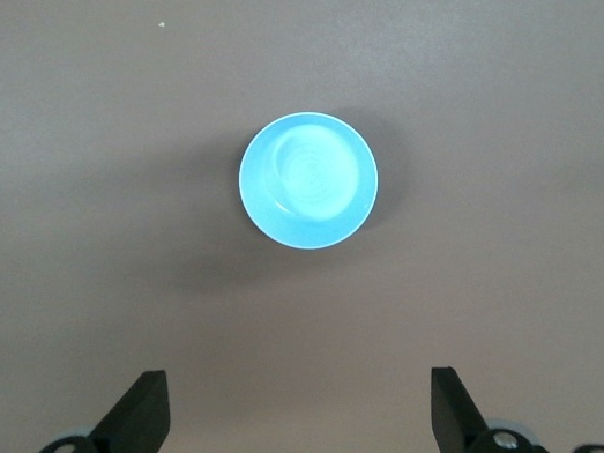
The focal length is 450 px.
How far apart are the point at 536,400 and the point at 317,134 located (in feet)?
1.26

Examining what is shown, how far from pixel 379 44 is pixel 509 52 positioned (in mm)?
119

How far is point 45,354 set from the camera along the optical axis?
0.50 metres

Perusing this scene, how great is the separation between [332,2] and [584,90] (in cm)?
24.7

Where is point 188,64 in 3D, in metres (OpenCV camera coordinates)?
(-0.102, -0.147, 0.406)

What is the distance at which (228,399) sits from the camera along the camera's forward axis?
0.51 metres

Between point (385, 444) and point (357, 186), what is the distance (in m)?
0.30

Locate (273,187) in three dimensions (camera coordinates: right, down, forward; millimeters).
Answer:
(-27, -37, 431)

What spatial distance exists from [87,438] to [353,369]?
0.40 metres

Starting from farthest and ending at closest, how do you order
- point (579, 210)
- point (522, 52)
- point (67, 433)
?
point (67, 433), point (579, 210), point (522, 52)

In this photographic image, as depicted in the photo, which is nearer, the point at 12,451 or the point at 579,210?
the point at 579,210

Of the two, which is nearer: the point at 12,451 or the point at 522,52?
the point at 522,52

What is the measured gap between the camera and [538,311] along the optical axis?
45.9 cm

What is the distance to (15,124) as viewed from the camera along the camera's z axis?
0.43 metres

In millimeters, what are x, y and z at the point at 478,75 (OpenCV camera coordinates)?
(162, -138, 395)

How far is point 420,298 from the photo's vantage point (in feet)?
1.51

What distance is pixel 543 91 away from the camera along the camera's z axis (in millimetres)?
396

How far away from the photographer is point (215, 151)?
1.406ft

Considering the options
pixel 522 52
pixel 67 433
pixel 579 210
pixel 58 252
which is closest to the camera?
pixel 522 52

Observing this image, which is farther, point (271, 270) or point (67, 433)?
point (67, 433)

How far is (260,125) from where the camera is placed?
41.9cm

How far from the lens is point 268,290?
46.7 cm

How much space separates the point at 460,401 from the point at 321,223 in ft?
1.05
